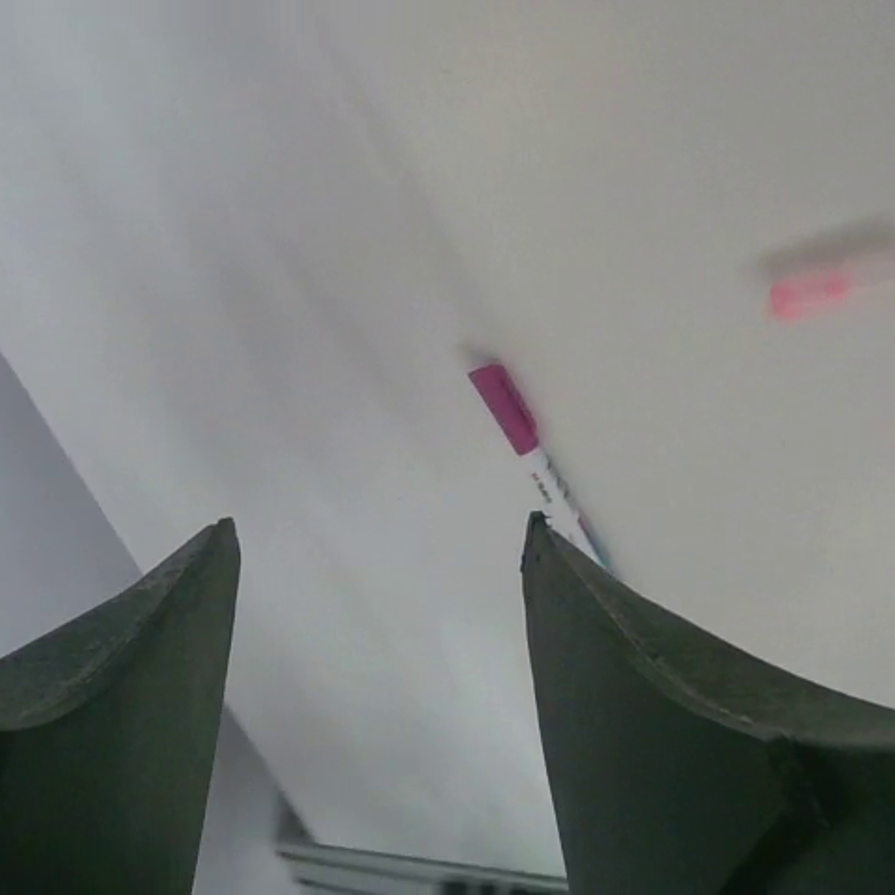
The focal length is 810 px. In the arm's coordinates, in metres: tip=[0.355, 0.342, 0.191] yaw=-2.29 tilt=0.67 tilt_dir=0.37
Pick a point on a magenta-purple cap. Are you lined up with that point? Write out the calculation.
Magenta-purple cap: pixel (489, 377)
Going straight down, the gripper lands at: (693, 248)
Error right in the picture ~ -0.070 m
Error up in the picture ~ -0.070 m
Picture right, in the arm's axes = (cos(yaw), sin(yaw)) = (cos(-2.29), sin(-2.29)) = (-0.659, -0.752)
Picture up, in the arm's axes = (-sin(yaw), cos(yaw)) = (0.752, -0.659)
Move = error right * picture right + error up * picture up = -0.070 * (-0.659, -0.752) + (-0.070) * (0.752, -0.659) = (-0.007, 0.099) m
New position = tip + move = (0.355, 0.342) + (-0.007, 0.099) = (0.348, 0.441) m
Length of the move = sqrt((-0.007)**2 + 0.099**2) = 0.099 m
Lined up (within 0.02 m)? 0.099 >= 0.02, so no
